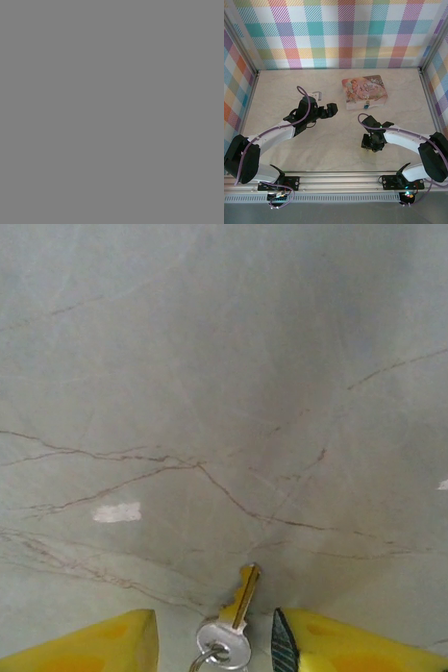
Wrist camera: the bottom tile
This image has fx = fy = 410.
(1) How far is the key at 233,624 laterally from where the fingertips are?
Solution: Something like 0.4 cm right.
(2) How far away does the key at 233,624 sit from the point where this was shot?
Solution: The key at 233,624 sits about 9.4 cm away.
